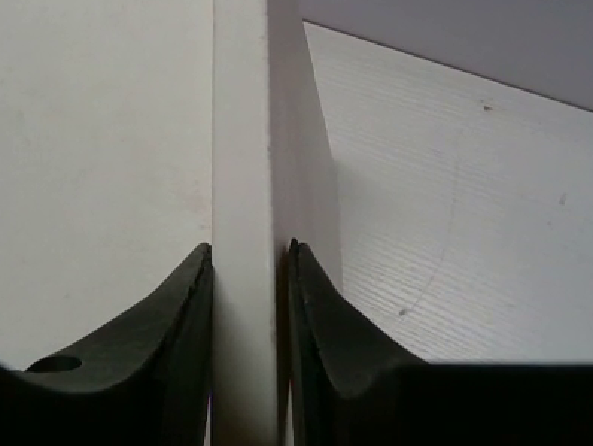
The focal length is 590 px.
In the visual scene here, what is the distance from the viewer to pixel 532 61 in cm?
38.2

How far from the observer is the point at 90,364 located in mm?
74

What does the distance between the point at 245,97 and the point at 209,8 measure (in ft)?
0.207

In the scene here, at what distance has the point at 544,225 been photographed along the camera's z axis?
391 millimetres

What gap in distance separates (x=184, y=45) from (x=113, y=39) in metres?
0.025

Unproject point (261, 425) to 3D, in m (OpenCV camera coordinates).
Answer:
(-0.007, 0.038, 0.113)

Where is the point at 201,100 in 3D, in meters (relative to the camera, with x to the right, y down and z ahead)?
(-0.028, -0.037, 0.173)

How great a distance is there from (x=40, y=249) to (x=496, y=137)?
1.075 ft

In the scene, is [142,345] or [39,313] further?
[39,313]

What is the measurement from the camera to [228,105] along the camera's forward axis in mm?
132

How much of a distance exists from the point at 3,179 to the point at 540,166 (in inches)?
13.41

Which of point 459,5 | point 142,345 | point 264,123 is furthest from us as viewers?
point 459,5

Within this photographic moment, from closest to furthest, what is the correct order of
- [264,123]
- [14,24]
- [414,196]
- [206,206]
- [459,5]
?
1. [264,123]
2. [206,206]
3. [14,24]
4. [459,5]
5. [414,196]

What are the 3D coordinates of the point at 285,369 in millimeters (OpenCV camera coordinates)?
(-2, 30, 122)

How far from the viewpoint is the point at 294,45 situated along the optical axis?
0.569 ft

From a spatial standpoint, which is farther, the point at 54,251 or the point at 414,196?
the point at 414,196

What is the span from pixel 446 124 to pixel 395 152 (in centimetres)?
4.2

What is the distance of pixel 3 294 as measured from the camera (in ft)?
0.568

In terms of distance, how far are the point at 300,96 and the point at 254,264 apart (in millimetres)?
78

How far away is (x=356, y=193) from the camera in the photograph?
413 mm

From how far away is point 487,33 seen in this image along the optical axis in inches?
14.69

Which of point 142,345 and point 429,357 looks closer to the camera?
point 142,345

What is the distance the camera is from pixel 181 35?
0.584 ft
